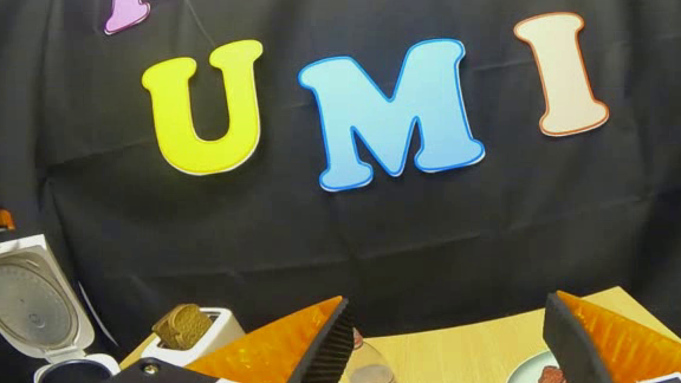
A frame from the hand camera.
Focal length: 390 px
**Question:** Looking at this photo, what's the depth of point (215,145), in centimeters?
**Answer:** about 83.7 cm

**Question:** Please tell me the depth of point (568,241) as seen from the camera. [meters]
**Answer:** about 0.698 m

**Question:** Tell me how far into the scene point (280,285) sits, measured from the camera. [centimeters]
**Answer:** about 87.2 cm

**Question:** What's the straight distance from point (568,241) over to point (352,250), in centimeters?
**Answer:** about 46.2 cm

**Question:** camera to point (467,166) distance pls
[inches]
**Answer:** about 29.1 in

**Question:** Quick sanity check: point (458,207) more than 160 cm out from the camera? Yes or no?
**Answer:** no

